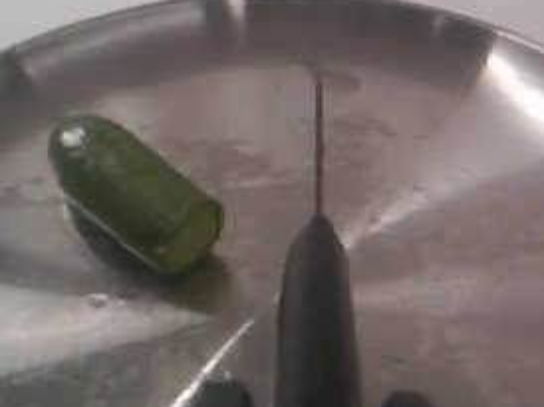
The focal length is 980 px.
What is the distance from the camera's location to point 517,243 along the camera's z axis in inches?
10.44

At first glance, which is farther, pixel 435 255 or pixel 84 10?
pixel 84 10

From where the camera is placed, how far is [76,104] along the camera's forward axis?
12.32 inches

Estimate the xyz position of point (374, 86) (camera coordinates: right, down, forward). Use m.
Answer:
(0.033, -0.038, 0.317)

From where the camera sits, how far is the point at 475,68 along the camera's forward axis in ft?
1.044

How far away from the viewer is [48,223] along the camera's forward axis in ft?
0.922

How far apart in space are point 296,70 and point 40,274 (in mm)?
110

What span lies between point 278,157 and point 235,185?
17 mm

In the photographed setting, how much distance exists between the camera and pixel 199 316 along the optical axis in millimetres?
252

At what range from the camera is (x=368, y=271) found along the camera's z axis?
26.1 centimetres

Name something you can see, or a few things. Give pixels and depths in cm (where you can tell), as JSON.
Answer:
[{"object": "black knife", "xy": [318, 292]}, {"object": "vegetable", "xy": [136, 189], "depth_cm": 25.7}]

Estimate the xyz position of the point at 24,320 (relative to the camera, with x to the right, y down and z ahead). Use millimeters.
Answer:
(-64, 30, 256)

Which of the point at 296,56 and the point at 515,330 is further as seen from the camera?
the point at 296,56

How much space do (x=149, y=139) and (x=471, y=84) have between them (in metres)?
0.105

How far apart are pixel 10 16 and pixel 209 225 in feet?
0.497

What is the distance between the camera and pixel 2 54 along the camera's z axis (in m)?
0.317

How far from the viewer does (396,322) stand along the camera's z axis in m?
0.248
